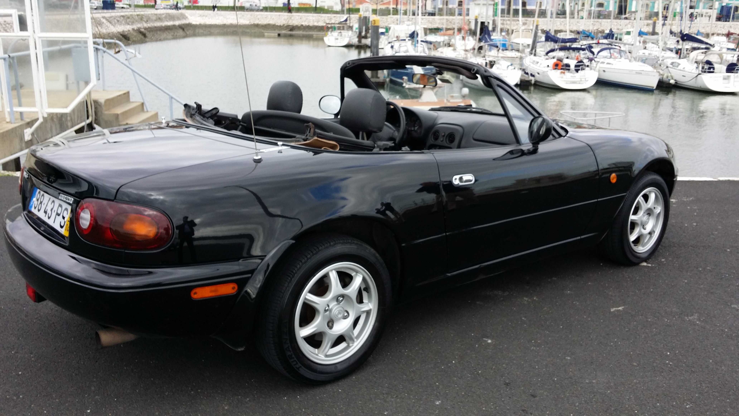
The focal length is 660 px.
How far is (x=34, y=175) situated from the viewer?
2.96 m

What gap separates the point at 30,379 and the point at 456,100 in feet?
32.0

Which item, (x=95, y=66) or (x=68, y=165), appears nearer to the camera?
(x=68, y=165)

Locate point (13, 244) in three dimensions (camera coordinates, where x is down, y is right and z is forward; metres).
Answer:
(0.16, -1.55, 2.85)

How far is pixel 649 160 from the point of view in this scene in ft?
14.2

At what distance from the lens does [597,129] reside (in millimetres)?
4348

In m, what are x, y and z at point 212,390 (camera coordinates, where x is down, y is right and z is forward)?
(0.80, -0.69, 2.87)

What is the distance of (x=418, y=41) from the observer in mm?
38875

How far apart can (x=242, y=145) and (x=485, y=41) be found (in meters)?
39.9

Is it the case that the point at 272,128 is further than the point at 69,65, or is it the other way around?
the point at 69,65

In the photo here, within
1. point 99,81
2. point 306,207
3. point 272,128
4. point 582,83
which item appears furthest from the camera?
point 582,83

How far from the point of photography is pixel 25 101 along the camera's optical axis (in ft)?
27.9

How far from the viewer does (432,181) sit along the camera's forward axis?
315 centimetres

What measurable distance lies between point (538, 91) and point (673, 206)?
94.0 feet

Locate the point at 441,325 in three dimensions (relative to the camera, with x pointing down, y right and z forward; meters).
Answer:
(0.64, 0.39, 3.56)

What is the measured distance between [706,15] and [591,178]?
279 ft

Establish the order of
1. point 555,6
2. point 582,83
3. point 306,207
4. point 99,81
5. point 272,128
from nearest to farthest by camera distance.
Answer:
point 306,207, point 272,128, point 99,81, point 582,83, point 555,6

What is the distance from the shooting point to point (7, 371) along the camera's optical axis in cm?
296

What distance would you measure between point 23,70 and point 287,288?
751cm

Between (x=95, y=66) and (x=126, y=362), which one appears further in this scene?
(x=95, y=66)

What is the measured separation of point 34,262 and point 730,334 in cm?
345

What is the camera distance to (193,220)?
2.48 meters

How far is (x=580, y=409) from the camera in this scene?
278 cm
